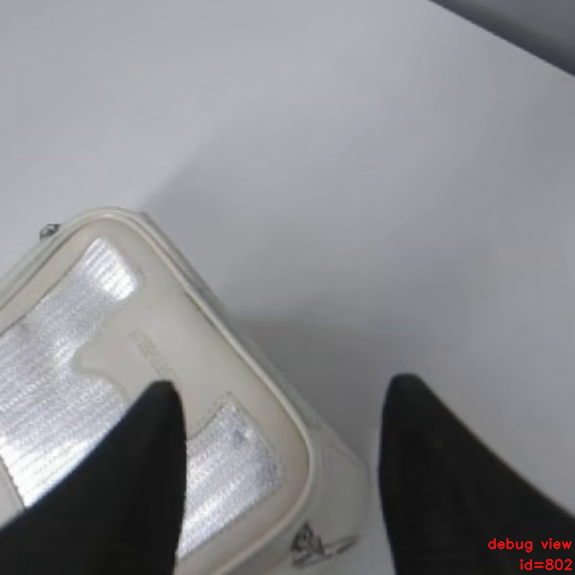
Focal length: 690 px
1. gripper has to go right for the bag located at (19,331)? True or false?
False.
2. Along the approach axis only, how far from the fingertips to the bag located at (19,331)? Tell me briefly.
About 7.2 in.
